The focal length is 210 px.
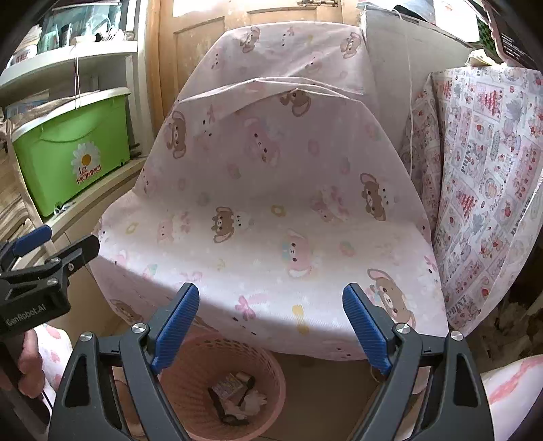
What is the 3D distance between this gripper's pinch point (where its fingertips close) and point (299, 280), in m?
0.111

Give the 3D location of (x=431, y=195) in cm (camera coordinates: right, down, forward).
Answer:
(33.5, -6.9, 33.6)

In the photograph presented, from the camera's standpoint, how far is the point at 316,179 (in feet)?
1.104

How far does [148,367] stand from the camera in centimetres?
4.8

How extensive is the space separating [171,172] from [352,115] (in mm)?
357

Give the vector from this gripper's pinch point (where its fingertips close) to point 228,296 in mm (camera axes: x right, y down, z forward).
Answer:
(-47, 37, 85)

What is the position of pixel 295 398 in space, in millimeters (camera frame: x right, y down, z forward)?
(63, 445, 410)

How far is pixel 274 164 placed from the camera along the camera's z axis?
0.337 m

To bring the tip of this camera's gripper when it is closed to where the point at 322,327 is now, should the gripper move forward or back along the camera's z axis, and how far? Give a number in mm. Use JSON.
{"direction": "forward", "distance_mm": 53}

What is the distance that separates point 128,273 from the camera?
24.1 cm

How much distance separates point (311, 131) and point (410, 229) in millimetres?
237

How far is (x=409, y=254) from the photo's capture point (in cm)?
25.8

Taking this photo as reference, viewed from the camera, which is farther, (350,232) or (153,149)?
(153,149)

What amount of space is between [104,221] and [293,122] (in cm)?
38.8

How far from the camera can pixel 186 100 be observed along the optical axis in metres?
0.324

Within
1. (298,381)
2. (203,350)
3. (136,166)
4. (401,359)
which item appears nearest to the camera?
(401,359)

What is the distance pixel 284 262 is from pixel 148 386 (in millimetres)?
224

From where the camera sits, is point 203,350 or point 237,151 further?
point 203,350

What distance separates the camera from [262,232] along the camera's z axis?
0.306m

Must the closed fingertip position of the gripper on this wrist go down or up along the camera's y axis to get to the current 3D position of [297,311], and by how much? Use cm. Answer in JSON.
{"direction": "down", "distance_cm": 4.7}

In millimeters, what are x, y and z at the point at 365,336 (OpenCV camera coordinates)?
(42, 48, 77)

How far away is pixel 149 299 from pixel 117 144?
574 millimetres

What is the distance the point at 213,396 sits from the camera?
412 mm

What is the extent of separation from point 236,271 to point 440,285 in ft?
0.908

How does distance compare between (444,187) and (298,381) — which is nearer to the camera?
(444,187)

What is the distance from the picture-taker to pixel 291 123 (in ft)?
0.953

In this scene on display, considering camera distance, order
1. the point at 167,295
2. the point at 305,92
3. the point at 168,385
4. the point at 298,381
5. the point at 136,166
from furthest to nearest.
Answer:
the point at 136,166
the point at 298,381
the point at 168,385
the point at 305,92
the point at 167,295
